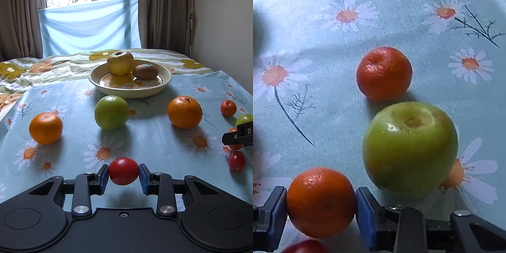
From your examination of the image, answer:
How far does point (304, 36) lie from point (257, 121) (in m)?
0.10

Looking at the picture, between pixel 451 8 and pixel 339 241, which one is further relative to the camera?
pixel 451 8

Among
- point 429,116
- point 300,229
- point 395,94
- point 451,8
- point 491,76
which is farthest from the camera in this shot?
point 451,8

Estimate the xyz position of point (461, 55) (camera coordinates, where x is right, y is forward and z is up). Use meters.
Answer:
(0.071, 0.245, 0.059)

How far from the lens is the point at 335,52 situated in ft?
0.82

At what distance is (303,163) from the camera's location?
0.19m

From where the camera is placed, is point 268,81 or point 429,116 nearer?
point 429,116

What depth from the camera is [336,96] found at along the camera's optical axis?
22.1cm

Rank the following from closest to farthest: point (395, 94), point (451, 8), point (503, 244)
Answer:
1. point (503, 244)
2. point (395, 94)
3. point (451, 8)

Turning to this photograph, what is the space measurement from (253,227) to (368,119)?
0.420 feet

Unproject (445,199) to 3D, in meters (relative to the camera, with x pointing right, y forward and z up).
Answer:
(0.040, 0.175, -0.043)

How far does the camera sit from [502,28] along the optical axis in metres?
0.27

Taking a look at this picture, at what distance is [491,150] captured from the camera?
0.19 meters

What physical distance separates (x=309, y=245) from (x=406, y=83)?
0.12 m

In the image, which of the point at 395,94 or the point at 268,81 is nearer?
the point at 395,94

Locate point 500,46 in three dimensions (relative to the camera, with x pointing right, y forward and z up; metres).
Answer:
(0.112, 0.252, 0.070)

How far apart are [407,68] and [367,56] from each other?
0.03 m

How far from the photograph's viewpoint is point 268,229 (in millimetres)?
91

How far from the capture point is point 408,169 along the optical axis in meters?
0.15

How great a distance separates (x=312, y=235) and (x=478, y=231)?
0.250ft

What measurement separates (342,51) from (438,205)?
0.489ft

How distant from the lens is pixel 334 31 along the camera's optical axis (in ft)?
0.88

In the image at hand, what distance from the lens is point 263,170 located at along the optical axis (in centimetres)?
18.6
